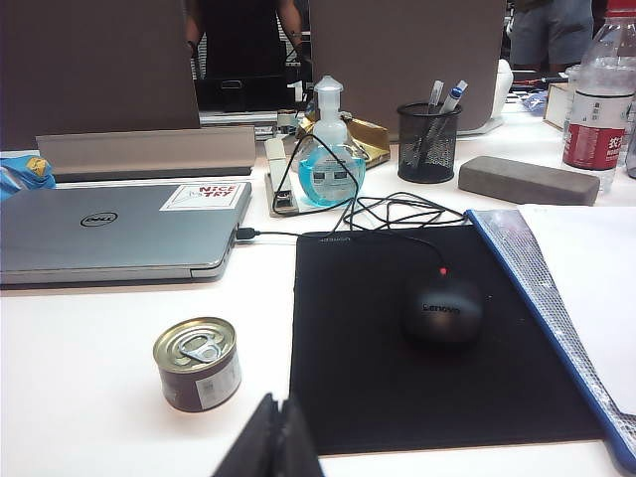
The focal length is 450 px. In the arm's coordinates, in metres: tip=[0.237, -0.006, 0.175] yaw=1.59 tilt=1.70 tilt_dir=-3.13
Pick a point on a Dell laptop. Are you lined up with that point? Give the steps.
Dell laptop: at (133, 233)
Where the gripper would land if lowered straight down: below the image
Gap right in the image ~ -0.207 m
Gap up in the image ~ 0.373 m
Image right, in the arm's axes = (cos(yaw), sin(yaw)) = (cos(1.59), sin(1.59)) = (-0.019, 1.000)
Image up, in the arm's axes = (-sin(yaw), cos(yaw)) = (-1.000, -0.019)
Move = gap right * image right + gap up * image up = -0.207 * (-0.019, 1.000) + 0.373 * (-1.000, -0.019) = (-0.369, -0.214) m
Goal = tip + move = (0.237, -0.006) + (-0.369, -0.214) = (-0.132, -0.220) m
Length of the move = sqrt((-0.369)**2 + (-0.214)**2) = 0.427 m
Lined up (within 0.02 m)? 0.427 >= 0.02, so no
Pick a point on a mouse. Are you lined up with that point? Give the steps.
Mouse: at (442, 310)
Where the gripper would land if lowered straight down: below the image
Gap right in the image ~ 0.088 m
Gap up in the image ~ 0.209 m
Image right, in the arm's axes = (cos(yaw), sin(yaw)) = (cos(1.59), sin(1.59)) = (-0.019, 1.000)
Image up, in the arm's axes = (-sin(yaw), cos(yaw)) = (-1.000, -0.019)
Move = gap right * image right + gap up * image up = 0.088 * (-0.019, 1.000) + 0.209 * (-1.000, -0.019) = (-0.211, 0.084) m
Goal = tip + move = (0.237, -0.006) + (-0.211, 0.084) = (0.026, 0.078) m
Length of the move = sqrt((-0.211)**2 + 0.084**2) = 0.227 m
Lined up (within 0.02 m)? 0.227 >= 0.02, so no
